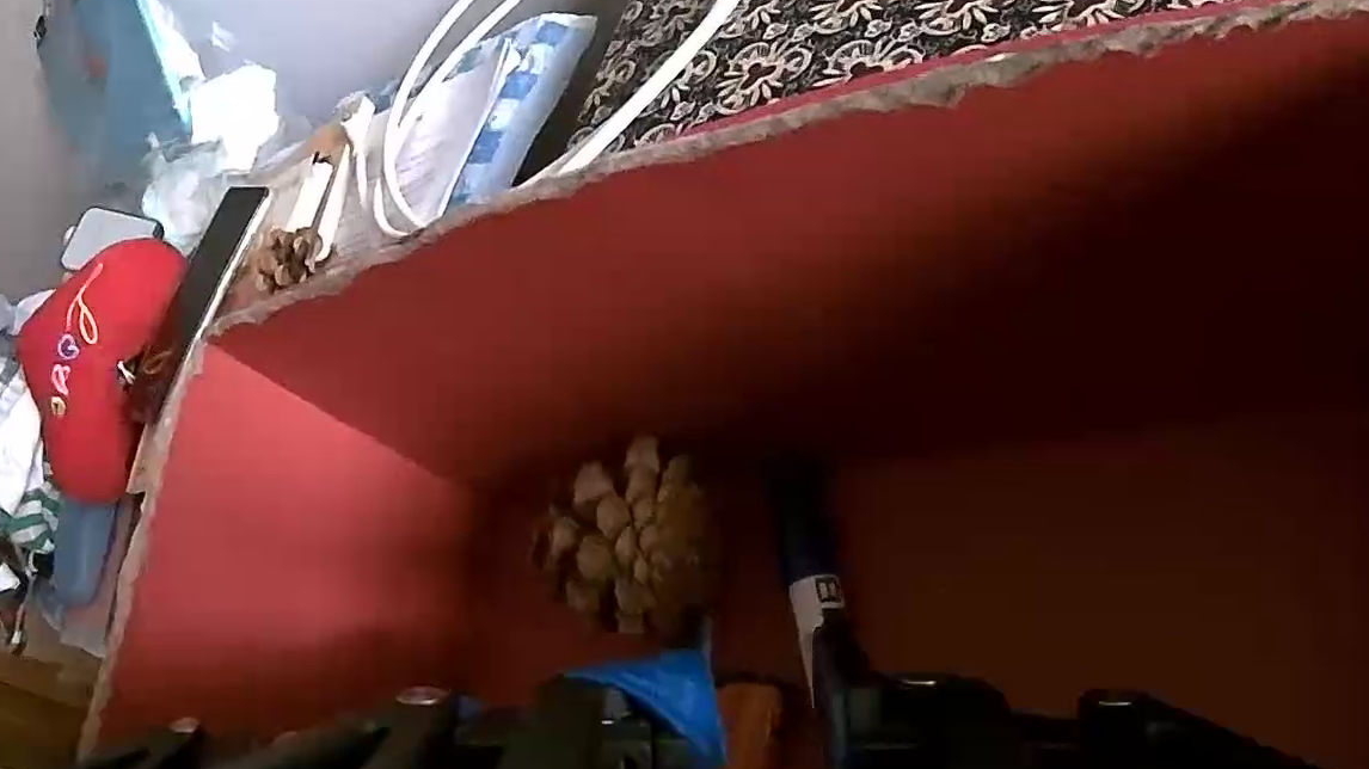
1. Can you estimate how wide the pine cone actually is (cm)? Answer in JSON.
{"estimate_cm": 4.7}
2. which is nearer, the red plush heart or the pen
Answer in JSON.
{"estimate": "pen"}
